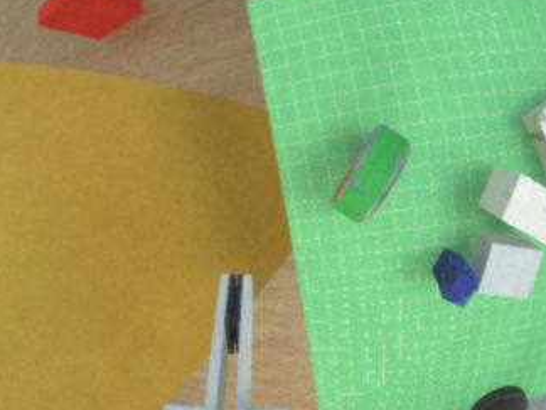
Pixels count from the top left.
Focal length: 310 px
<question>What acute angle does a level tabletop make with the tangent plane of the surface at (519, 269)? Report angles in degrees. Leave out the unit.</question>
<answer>0</answer>
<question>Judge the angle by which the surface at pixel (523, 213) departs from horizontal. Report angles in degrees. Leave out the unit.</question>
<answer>0</answer>
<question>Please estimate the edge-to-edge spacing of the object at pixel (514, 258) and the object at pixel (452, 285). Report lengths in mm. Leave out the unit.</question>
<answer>11</answer>
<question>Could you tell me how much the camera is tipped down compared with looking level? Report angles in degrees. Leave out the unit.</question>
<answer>68</answer>
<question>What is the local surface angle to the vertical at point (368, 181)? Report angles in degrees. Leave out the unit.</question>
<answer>88</answer>
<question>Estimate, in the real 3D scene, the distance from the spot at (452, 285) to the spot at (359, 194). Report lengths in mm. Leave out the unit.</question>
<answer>118</answer>
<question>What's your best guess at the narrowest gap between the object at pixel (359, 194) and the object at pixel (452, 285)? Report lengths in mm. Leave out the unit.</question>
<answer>94</answer>
